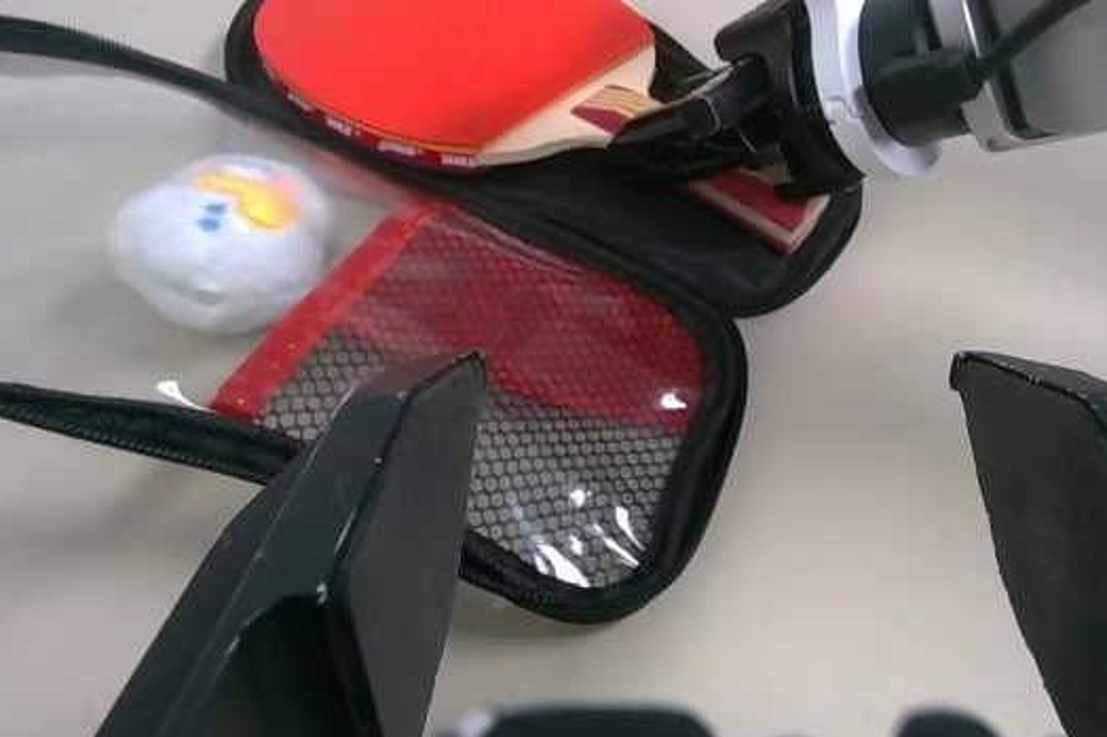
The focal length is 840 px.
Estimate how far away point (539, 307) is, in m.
0.26
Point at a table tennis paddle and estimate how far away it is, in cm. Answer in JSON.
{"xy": [482, 93], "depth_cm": 32.1}
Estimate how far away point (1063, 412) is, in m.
0.08
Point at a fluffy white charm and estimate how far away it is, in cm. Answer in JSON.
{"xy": [220, 246], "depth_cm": 23.0}
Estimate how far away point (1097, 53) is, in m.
0.20
